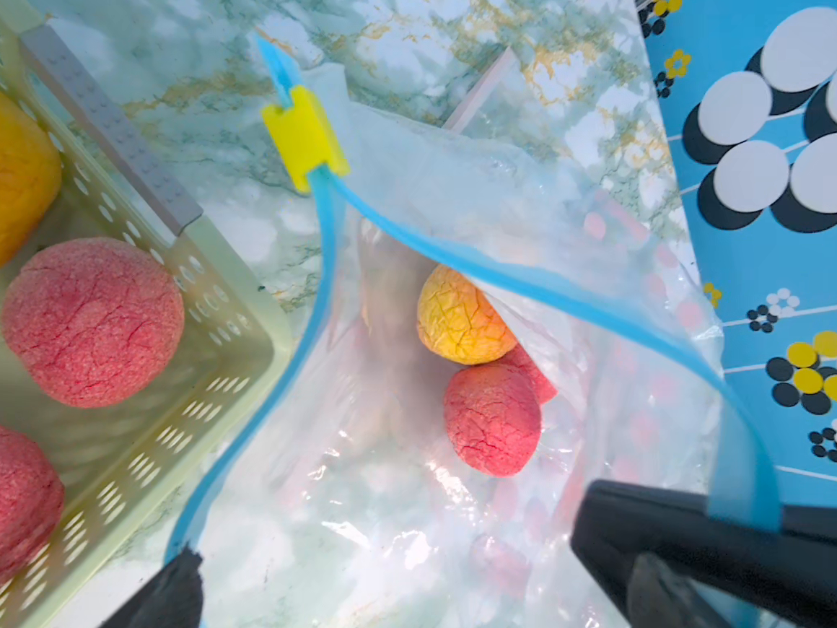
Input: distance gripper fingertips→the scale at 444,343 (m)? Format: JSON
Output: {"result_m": null}
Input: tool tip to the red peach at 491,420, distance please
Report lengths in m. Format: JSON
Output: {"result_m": 0.194}
